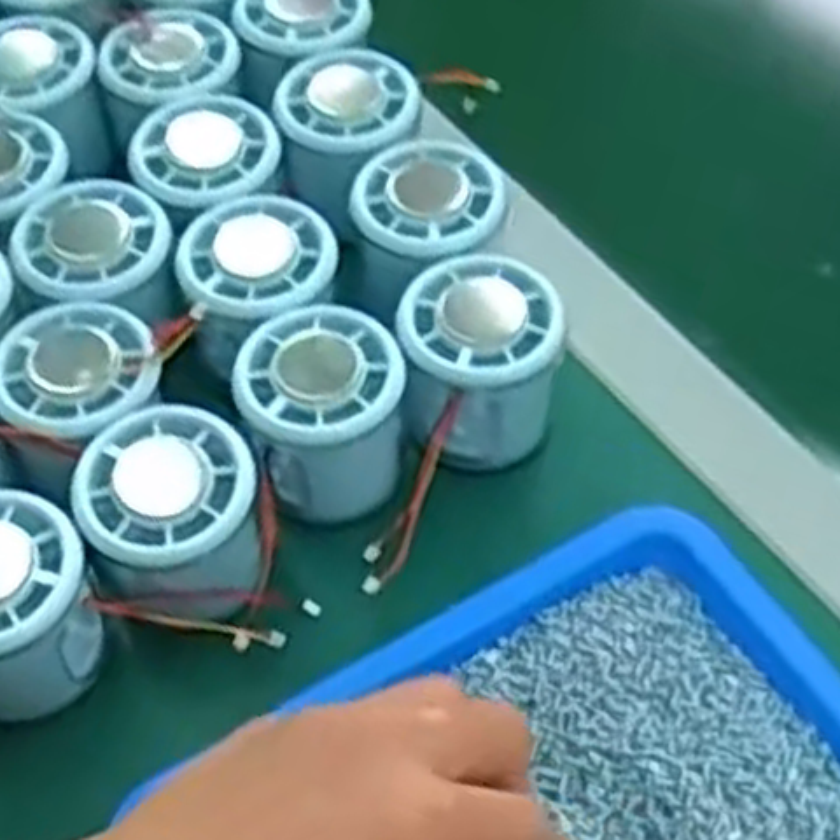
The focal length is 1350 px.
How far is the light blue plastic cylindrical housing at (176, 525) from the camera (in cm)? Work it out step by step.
Endpoints: (165, 403), (165, 613)
Physical size ≈ 7.0 cm
Size in the image = 613 - 403 = 210 px
Depth = focal length · physical size / size in the image = 1350 · 7.0 / 210 = 45.0 cm
